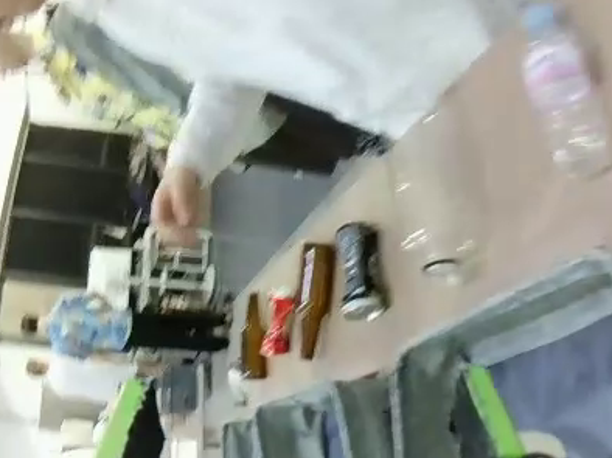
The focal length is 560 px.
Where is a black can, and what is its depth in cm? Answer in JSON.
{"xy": [362, 303], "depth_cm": 71.8}
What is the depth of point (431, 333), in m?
0.495
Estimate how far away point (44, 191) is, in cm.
463.5
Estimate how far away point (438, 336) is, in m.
0.500
